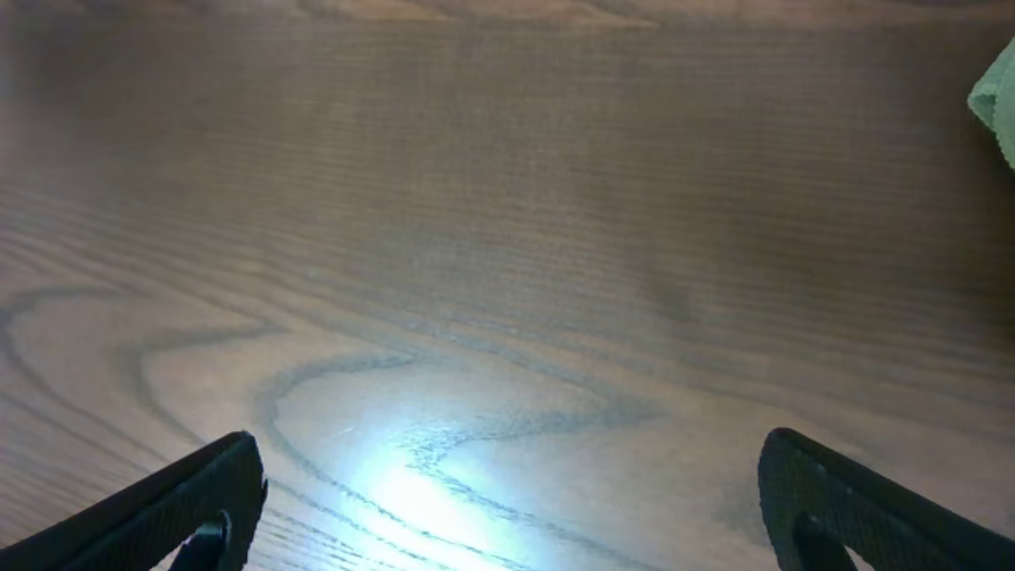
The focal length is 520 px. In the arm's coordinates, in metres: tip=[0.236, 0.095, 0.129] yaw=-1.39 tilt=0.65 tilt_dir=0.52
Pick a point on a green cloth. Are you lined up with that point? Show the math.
Green cloth: pixel (988, 108)
Where the gripper would land if lowered straight down: (582, 415)
Gap right in the image ≈ 0.166 m
Gap up in the image ≈ 0.123 m
Image right, in the arm's axes = (cos(yaw), sin(yaw)) = (cos(-1.39), sin(-1.39)) = (0.180, -0.984)
Image up, in the arm's axes = (-sin(yaw), cos(yaw)) = (0.984, 0.180)
Move = gap right * image right + gap up * image up = 0.166 * (0.180, -0.984) + 0.123 * (0.984, 0.180) = (0.151, -0.141) m
New position = tip + move = (0.236, 0.095) + (0.151, -0.141) = (0.387, -0.046) m
Distance to move = sqrt(0.151^2 + (-0.141)^2) = 0.207 m
Lined up (within 0.02 m)? 0.207 >= 0.02, so no
